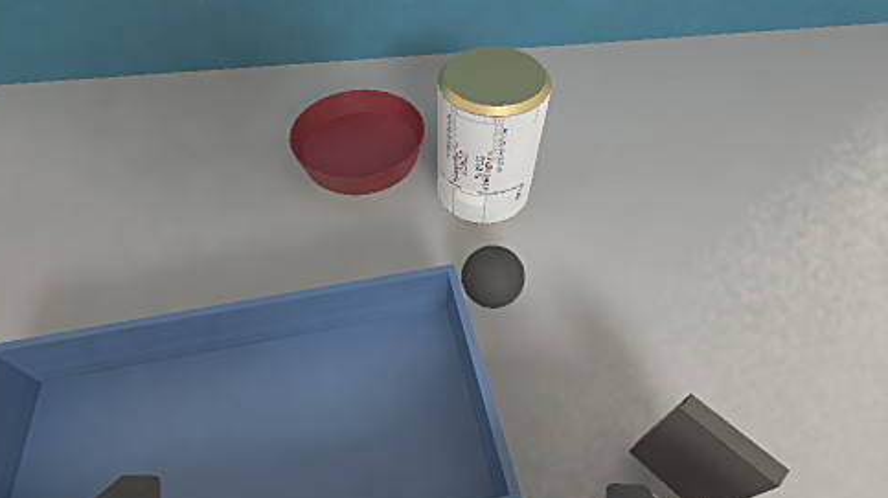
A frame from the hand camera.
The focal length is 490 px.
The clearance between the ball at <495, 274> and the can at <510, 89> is 4.0cm.
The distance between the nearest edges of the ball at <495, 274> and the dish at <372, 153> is 10.2cm.
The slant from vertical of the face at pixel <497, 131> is 0°.
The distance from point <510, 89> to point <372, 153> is 15.8cm.
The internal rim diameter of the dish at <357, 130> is 11.3cm.
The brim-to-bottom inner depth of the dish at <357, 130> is 2.0cm.
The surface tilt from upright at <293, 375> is 90°.
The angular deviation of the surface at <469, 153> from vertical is 0°.
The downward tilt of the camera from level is 53°.
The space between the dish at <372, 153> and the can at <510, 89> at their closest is 2.1cm.
